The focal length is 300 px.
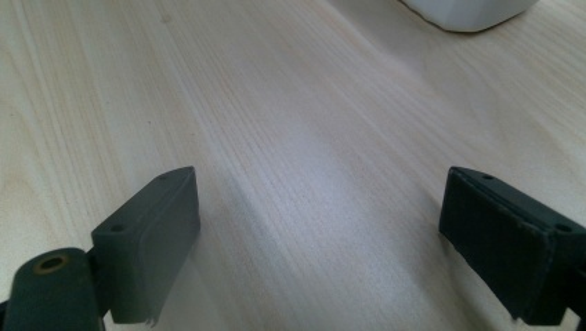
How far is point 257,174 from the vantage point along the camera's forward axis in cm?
11.2

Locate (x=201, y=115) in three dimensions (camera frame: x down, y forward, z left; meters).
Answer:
(-0.021, 0.126, 0.038)

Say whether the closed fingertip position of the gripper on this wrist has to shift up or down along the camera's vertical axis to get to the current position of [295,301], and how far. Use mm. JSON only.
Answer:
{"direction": "down", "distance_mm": 35}

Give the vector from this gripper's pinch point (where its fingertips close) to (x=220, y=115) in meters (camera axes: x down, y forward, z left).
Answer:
(-0.027, 0.013, 0.039)

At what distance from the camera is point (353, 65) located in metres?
0.139

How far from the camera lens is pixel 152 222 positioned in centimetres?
6.4

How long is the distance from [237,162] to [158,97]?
0.163 feet

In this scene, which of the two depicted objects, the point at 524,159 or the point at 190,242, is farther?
the point at 524,159

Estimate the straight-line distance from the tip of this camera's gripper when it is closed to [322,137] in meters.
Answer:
0.019

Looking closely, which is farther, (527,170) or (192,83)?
(192,83)

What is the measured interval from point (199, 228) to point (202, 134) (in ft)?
0.129

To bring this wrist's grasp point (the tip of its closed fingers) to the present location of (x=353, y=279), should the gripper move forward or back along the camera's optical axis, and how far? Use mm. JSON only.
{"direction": "back", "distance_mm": 18}

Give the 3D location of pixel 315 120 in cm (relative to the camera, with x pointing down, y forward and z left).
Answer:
(-1.8, 12.4, -1.0)

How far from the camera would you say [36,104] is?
12.9cm

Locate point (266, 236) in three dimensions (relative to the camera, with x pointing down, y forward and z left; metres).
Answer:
(0.024, 0.101, 0.009)

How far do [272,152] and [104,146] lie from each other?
0.067 metres

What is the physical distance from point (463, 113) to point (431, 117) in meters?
0.014

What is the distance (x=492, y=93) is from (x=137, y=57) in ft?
0.534

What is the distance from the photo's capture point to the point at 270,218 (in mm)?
104

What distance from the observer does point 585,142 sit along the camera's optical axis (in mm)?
117

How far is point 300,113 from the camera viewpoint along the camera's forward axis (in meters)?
0.125

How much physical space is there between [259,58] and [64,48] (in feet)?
0.316

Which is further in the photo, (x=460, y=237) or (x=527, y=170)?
(x=527, y=170)

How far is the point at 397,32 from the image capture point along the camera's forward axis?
0.149 metres

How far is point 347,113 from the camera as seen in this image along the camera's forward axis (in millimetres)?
125

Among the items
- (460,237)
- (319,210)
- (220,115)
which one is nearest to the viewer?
(460,237)

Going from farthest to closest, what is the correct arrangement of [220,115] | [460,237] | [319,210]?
1. [220,115]
2. [319,210]
3. [460,237]
